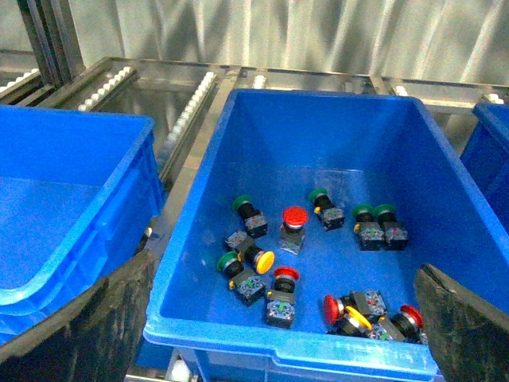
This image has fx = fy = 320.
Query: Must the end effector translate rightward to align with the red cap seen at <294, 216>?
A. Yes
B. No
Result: A
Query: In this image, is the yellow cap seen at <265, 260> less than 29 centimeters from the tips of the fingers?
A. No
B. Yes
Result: A
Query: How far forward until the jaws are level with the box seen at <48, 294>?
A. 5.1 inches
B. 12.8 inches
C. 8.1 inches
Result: A
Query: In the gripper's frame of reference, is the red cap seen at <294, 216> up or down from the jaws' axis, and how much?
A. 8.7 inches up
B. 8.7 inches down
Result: B
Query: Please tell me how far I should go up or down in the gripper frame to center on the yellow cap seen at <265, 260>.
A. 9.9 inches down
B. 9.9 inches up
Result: A
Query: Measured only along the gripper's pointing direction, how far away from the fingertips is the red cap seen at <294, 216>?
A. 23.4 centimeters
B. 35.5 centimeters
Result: B
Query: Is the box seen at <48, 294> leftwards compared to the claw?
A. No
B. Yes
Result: B
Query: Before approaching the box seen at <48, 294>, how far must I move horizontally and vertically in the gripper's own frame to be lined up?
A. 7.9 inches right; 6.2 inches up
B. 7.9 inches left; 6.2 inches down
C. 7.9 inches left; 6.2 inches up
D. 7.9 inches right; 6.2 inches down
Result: B
